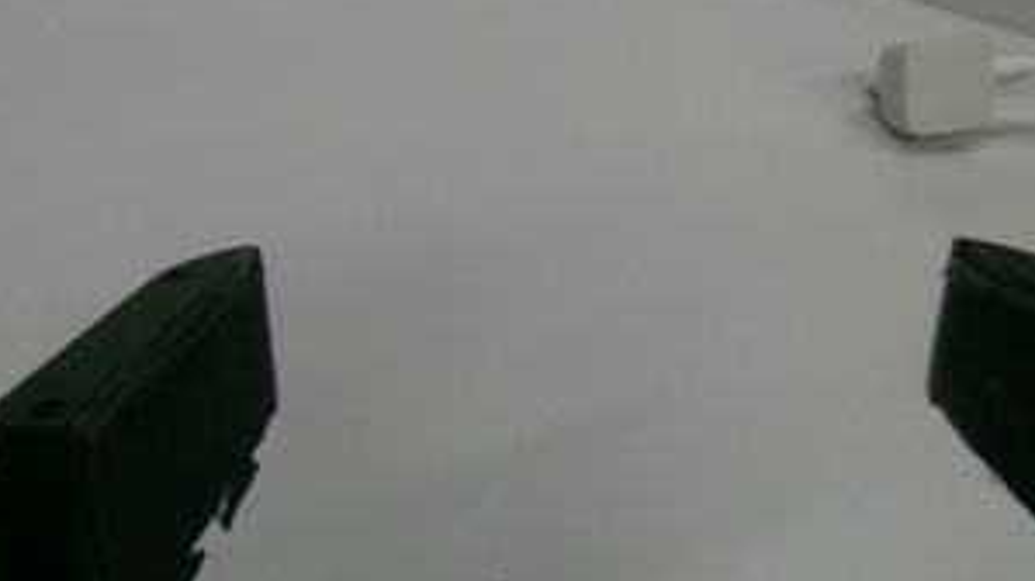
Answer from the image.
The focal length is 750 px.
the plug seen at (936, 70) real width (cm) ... 4.0
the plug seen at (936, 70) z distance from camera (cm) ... 26.9
